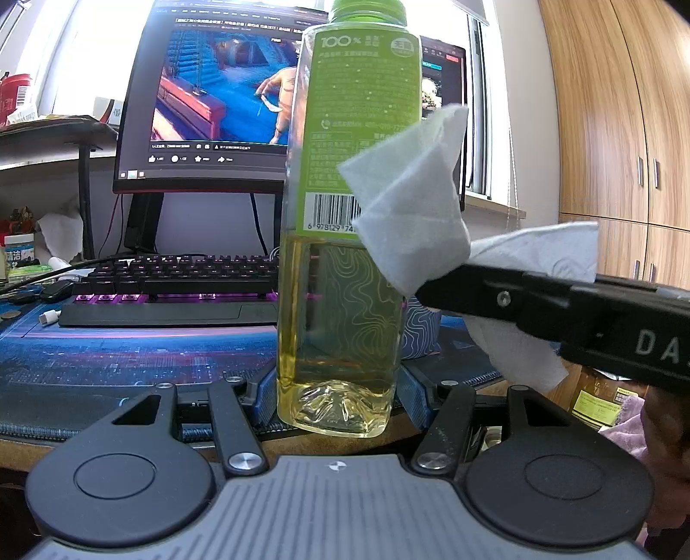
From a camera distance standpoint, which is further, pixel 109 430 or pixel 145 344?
pixel 145 344

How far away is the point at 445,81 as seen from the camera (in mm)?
484

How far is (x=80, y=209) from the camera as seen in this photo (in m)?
0.380

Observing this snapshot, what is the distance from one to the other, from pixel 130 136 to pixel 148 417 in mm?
445

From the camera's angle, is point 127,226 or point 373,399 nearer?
point 373,399

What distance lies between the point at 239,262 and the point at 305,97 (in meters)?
0.251

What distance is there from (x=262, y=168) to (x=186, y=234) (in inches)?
7.97

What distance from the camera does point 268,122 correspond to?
430mm

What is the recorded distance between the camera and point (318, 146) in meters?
0.098

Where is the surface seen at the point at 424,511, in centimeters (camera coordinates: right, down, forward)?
(1.5, 4.0, 4.7)

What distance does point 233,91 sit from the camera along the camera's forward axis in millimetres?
397

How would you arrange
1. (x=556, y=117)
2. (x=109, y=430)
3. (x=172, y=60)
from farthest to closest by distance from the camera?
(x=556, y=117)
(x=172, y=60)
(x=109, y=430)

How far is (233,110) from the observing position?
405mm

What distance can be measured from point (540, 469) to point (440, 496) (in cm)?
2.4

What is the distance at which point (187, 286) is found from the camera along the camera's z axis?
0.249m

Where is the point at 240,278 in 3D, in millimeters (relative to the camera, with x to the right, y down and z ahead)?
(-88, -10, 274)

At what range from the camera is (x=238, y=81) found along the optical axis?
39.4cm

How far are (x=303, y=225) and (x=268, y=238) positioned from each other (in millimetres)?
491

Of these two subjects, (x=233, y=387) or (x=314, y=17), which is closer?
(x=233, y=387)

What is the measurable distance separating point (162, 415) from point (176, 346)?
5.13 inches

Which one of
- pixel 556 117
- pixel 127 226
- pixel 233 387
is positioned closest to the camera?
pixel 233 387

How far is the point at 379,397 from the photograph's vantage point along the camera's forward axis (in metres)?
0.116

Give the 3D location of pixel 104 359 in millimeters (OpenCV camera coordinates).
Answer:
(-144, 42, 155)
